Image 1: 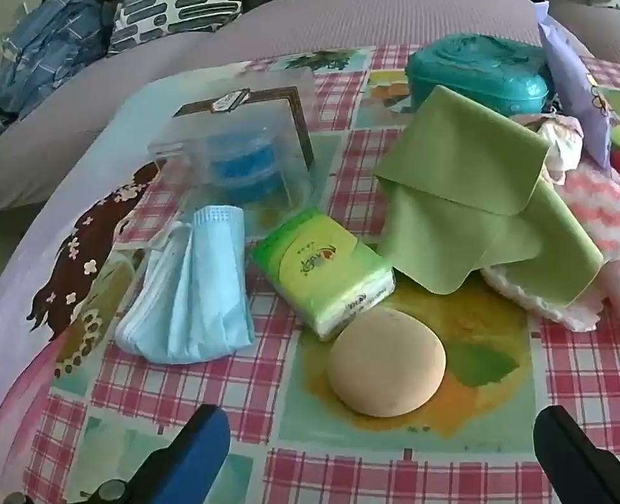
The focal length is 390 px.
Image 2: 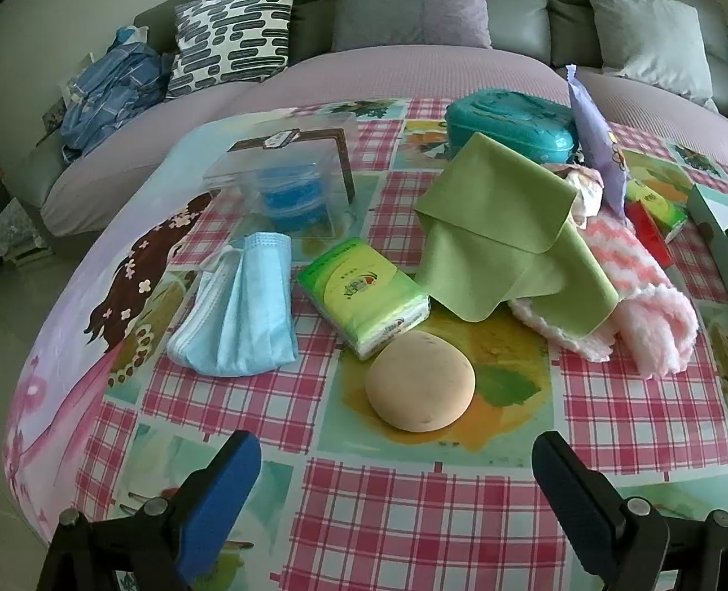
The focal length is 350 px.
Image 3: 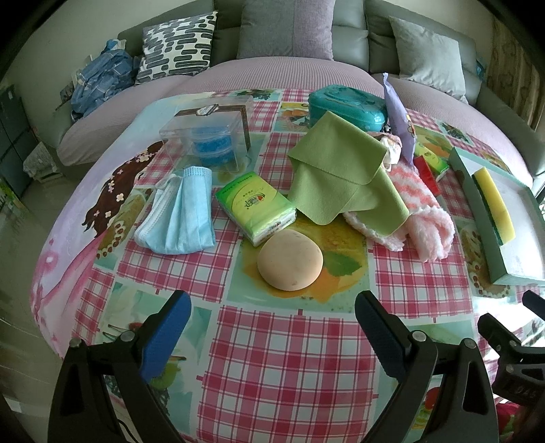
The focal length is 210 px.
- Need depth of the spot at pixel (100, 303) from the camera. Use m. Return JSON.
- {"estimate_m": 0.15}
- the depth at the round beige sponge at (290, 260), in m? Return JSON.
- {"estimate_m": 0.16}
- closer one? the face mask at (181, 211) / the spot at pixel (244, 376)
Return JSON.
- {"estimate": "spot at pixel (244, 376)"}
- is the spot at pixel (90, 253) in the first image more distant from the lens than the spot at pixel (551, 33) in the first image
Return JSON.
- {"estimate": true}
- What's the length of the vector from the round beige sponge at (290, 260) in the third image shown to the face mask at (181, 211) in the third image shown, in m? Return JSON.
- {"estimate_m": 0.10}
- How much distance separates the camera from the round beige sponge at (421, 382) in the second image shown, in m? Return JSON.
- {"estimate_m": 0.15}
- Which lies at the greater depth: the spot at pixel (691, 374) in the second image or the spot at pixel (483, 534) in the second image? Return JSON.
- {"estimate": "spot at pixel (691, 374) in the second image"}
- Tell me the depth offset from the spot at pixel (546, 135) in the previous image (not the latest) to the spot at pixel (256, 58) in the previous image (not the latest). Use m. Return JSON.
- {"estimate_m": 0.63}
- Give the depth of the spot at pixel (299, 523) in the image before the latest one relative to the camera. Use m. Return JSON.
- {"estimate_m": 0.13}
